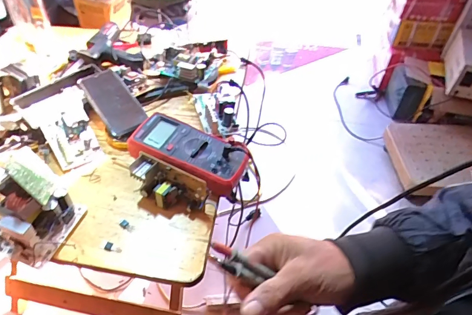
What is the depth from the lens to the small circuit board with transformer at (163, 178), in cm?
52.1
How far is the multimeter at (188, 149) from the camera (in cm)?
56.3
